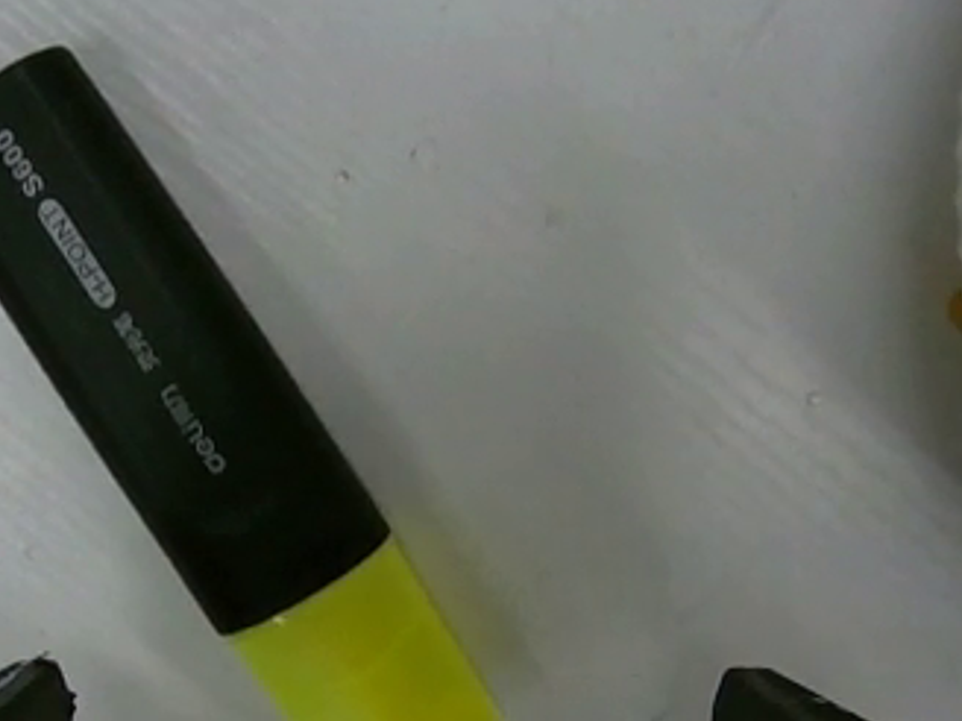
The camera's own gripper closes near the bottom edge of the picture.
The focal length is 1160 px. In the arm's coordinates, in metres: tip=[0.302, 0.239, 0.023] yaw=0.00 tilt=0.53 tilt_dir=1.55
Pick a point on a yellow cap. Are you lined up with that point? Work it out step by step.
Yellow cap: pixel (373, 681)
Going straight down, the gripper lands at: (383, 676)
Offset right in the image: about -0.002 m
Offset up in the image: about -0.001 m
Image right, in the arm's axes = (cos(yaw), sin(yaw)) = (cos(0.00), sin(0.00)) = (1.000, 0.000)
Image up, in the arm's axes = (-sin(yaw), cos(yaw)) = (0.000, 1.000)
Move = offset right * image right + offset up * image up = -0.002 * (1.000, 0.000) + (-0.001) * (0.000, 1.000) = (-0.002, -0.001) m
New position = tip + move = (0.302, 0.239) + (-0.002, -0.001) = (0.300, 0.238) m
Length of the move = sqrt((-0.002)^2 + (-0.001)^2) = 0.002 m
Lined up (within 0.02 m)? 0.002 < 0.02, so yes
